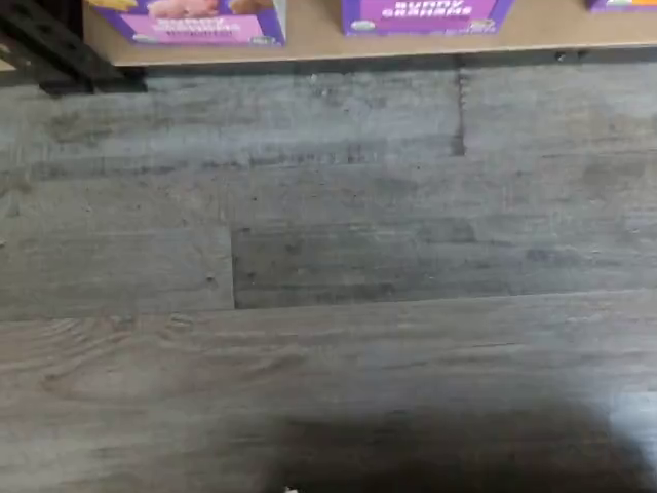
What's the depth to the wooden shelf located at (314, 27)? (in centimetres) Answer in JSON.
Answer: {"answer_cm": 56.2}
